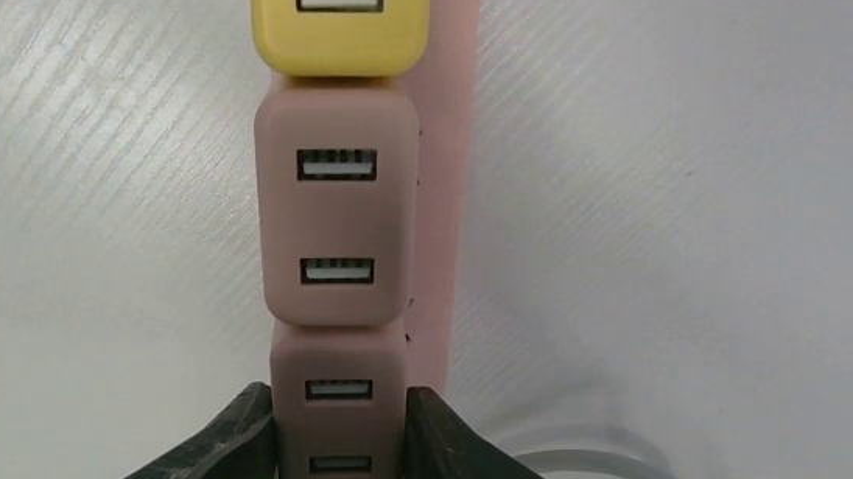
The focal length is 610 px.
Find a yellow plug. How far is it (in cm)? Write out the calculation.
Position in the image: (340, 8)
Edges: (252, 10), (428, 10)
Size in pixels = 428 - 252 = 176 px
True size ≈ 2.3 cm
Depth = focal length × true size / size in pixels = 610 × 2.3 / 176 = 8.0 cm
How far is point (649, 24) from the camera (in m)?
0.147
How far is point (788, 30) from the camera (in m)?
0.148
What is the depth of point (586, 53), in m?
0.150
